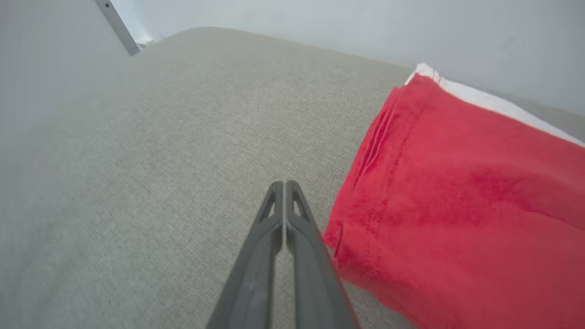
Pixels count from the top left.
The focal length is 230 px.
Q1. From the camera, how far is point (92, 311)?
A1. 16.3 cm.

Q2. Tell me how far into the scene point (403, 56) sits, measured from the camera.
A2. 42.0 cm.

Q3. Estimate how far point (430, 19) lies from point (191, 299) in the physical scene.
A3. 50.4 cm.

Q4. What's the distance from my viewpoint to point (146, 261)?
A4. 17.1 cm.

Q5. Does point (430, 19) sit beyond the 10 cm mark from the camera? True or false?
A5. True.

